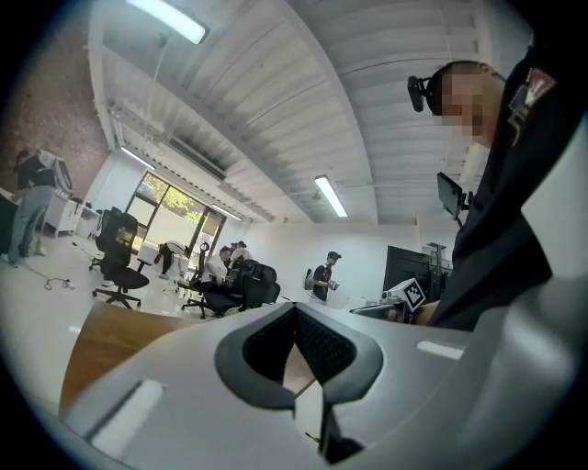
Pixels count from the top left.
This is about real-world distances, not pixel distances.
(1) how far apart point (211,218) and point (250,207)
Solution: 193.8 cm
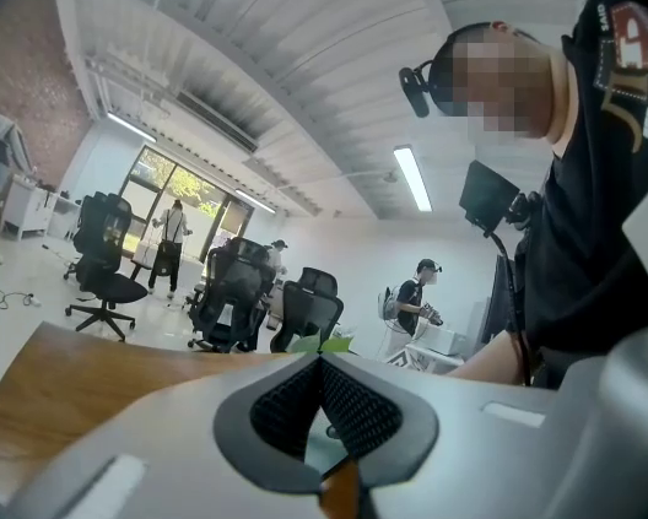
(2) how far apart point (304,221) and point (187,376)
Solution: 489.7 cm
